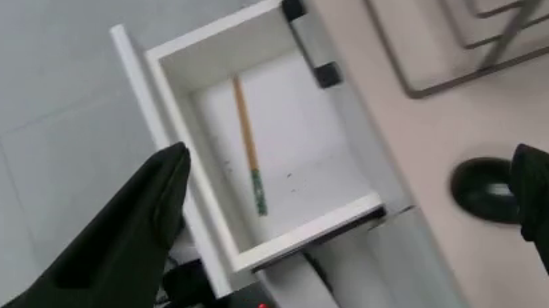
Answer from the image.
the black spoon at pixel [485, 188] depth value = 24.0 centimetres
the wooden chopstick at pixel [250, 149] depth from viewpoint = 71.3 centimetres
pixel [341, 8] camera depth = 29.7 centimetres
measured depth of pixel [169, 132] = 57.3 centimetres
the wooden chopstick at pixel [250, 149] to the black spoon at pixel [485, 188] straight line = 50.0 centimetres
